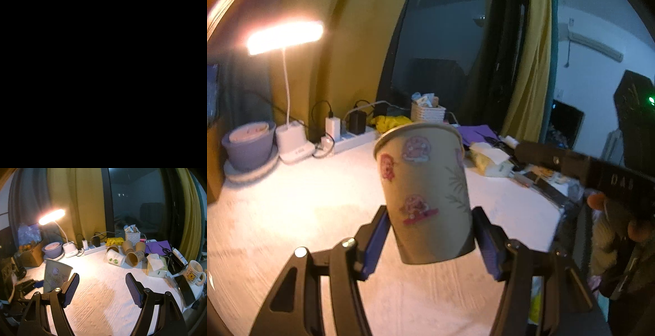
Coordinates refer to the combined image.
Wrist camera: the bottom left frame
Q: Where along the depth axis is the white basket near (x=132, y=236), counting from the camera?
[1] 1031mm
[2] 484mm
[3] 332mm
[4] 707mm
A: [2]
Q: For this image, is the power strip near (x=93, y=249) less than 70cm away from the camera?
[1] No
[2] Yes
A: [2]
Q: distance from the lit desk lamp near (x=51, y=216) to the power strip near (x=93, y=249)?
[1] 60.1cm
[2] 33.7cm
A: [2]
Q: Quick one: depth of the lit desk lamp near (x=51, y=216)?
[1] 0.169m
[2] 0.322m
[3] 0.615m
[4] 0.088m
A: [2]
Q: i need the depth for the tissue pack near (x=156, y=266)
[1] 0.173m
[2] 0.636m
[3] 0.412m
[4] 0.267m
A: [4]
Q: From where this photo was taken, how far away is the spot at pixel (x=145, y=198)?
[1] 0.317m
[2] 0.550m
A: [2]
